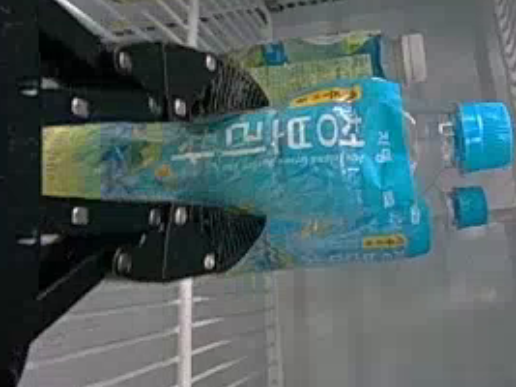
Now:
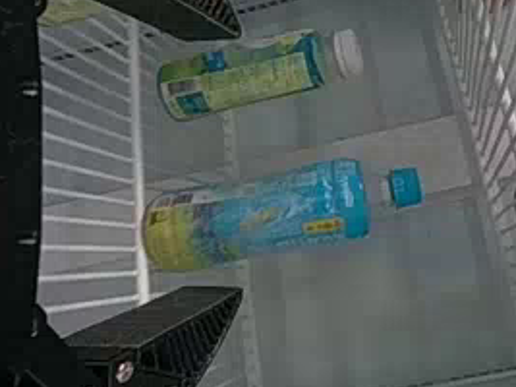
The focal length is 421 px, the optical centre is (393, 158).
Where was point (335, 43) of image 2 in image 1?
[403, 47]
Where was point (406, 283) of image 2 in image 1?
[442, 304]
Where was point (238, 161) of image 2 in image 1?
hidden
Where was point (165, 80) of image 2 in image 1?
hidden
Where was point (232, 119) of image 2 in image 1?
hidden
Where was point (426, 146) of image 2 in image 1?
hidden
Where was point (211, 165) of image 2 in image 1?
hidden
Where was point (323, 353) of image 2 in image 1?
[349, 370]
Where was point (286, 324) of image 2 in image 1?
[312, 336]
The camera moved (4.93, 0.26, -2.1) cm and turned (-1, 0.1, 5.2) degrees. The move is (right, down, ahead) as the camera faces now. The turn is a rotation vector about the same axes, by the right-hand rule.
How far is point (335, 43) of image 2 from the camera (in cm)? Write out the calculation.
Match in image 1: (403, 47)
Lens distortion: small
With the camera's turn undone = (403, 47) rotated by (1, -0.1, -5.2) degrees = (392, 39)
Parallax in x = 392 − 335 = 57 px
Pixels from centre = 392 − 393 = -1 px
Depth = (focal length × move right − pixels from centre × move ahead) / parallax = (421 × 4.93 − (-1) × (-2.1)) / 57 = (2075.53 − 2.1) / 57 = 2073.43 / 57 = 36.4 cm
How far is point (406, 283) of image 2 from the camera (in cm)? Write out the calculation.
Match in image 1: (442, 304)
Lens distortion: small
With the camera's turn undone = (442, 304) rotated by (1, -0.1, -5.2) degrees = (454, 291)
Parallax in x = 454 − 406 = 48 px
Pixels from centre = 454 − 393 = 61 px
Depth = (focal length × move right − pixels from centre × move ahead) / parallax = (421 × 4.93 − 61 × (-2.1)) / 48 = (2075.53 − (-128.1)) / 48 = 2203.63 / 48 = 45.9 cm
